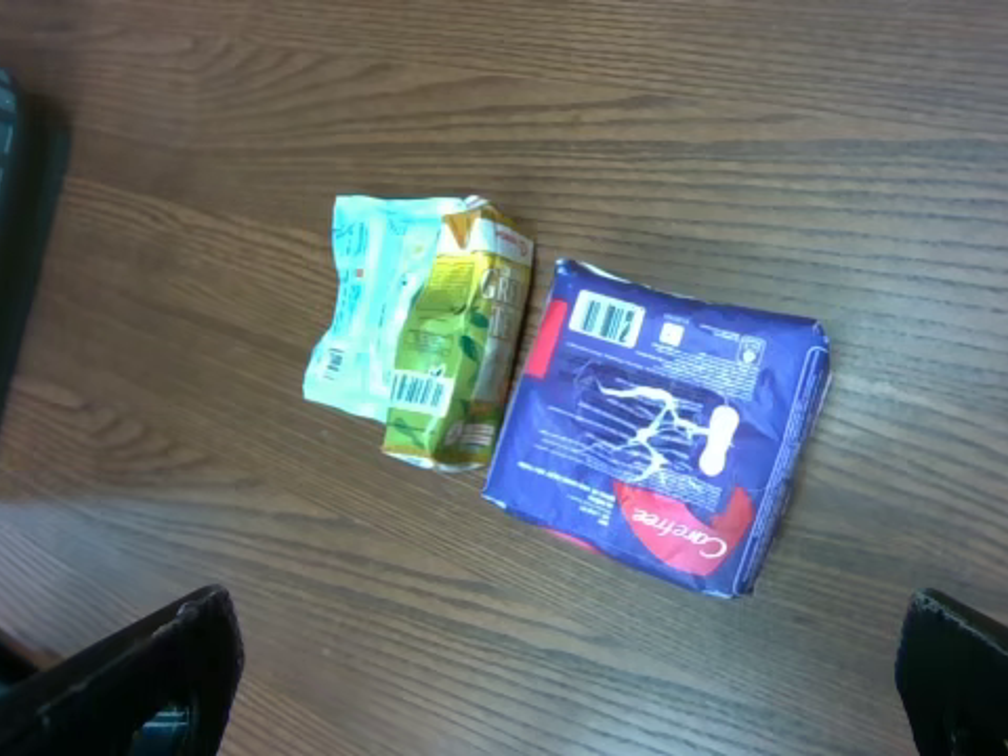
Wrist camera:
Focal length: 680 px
Q1. Which side of the green packet at pixel column 433, row 255, right or left from the camera's view, can a gripper come in from sideways with no risk of bumping the purple packet at pixel column 670, row 387?
A) left
B) right
A1. A) left

Q2. Of the purple packet at pixel column 670, row 387 and the green packet at pixel column 433, row 255, how many sit further left in the photo than the green packet at pixel column 433, row 255: none or one?
A) none
B) one
A2. A) none

